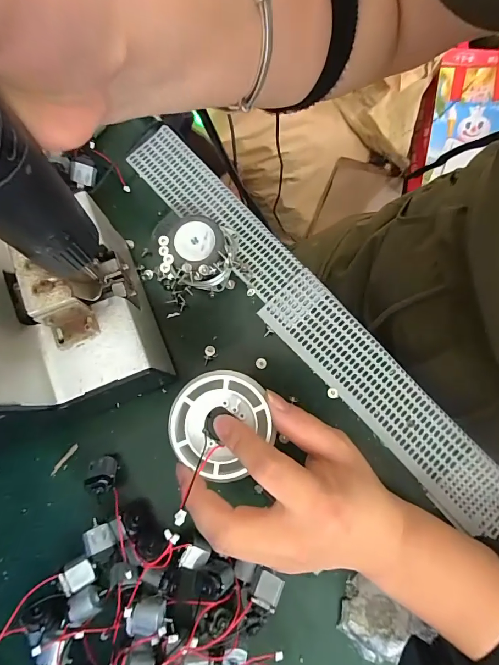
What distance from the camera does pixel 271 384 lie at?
0.917 ft

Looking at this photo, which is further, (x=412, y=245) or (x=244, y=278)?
(x=412, y=245)

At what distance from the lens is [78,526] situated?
0.857 ft

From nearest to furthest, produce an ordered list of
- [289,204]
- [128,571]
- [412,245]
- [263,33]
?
[263,33] < [128,571] < [412,245] < [289,204]

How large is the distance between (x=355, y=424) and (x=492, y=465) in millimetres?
100

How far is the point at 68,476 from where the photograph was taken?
272mm

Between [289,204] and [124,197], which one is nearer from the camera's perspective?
[124,197]

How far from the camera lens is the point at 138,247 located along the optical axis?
12.11 inches

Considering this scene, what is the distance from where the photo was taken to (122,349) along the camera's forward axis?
0.207 metres

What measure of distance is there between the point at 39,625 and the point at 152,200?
317mm

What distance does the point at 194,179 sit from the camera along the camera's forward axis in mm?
311

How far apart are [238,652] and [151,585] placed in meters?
0.069

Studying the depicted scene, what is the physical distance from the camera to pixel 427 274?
32.6 cm

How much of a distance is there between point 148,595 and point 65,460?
0.112 metres

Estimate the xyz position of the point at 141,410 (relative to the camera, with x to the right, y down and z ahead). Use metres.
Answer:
(-0.083, 0.060, 0.278)

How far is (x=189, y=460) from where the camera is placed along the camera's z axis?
0.189 meters

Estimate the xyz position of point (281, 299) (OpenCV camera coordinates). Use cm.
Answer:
(2.6, -2.6, 29.0)

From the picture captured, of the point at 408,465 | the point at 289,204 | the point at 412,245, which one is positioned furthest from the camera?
the point at 289,204

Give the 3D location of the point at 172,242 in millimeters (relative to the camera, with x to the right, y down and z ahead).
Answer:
(-59, -69, 273)

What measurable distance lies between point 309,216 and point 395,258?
1.984 ft

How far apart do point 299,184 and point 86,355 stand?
0.788 m

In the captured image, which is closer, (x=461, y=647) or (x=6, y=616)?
(x=461, y=647)

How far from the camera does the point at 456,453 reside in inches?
10.50
